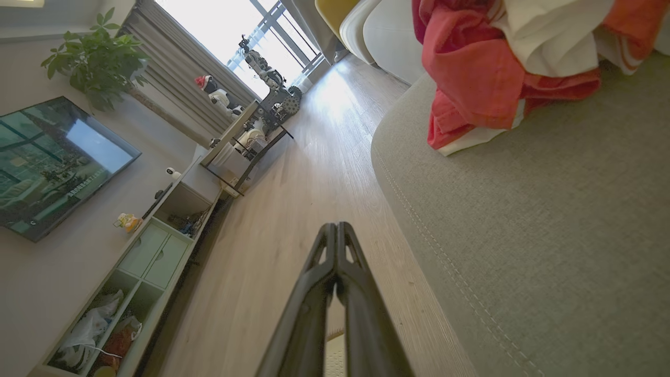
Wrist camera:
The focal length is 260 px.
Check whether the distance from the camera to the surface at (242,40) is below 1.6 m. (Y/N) N
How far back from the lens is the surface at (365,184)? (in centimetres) approx. 103.8 cm
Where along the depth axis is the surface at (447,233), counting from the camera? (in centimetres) approx. 22.6 cm
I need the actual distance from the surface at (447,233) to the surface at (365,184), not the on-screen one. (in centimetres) approx. 81.4 cm
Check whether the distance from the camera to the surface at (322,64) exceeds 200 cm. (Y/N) Y
